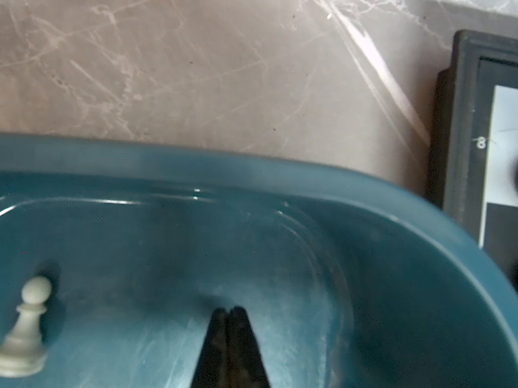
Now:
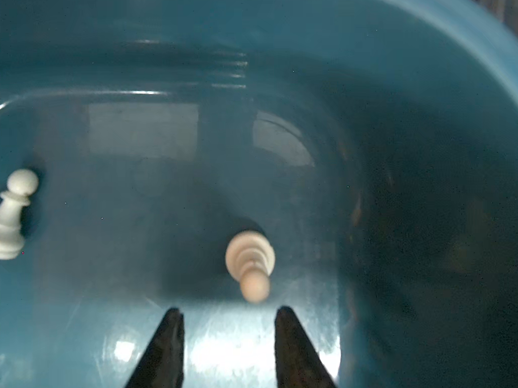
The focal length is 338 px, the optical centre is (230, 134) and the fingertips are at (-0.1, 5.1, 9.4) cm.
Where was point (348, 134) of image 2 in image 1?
[336, 252]
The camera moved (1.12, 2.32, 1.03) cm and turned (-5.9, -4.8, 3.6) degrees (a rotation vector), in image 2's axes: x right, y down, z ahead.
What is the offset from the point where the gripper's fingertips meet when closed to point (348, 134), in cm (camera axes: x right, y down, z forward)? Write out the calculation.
In image 1: (336, 252)
Lens distortion: small, but non-square pixels can throw off triangulation
Estimated depth ≈ 10.1 cm
Right of the camera = (x - centre x) · depth / focal length = (348 - 230) · 10.1 / 338 = 3.5 cm
Down from the camera = (y - centre y) · depth / focal length = (134 - 134) · 10.1 / 338 = 0.0 cm
Offset = (right, down, depth) - fingertips = (3.5, 0.0, 10.1) - (-0.1, 5.1, 9.4) = (3.6, -5.1, 0.7) cm
Would closing now pinch that exact spot? no
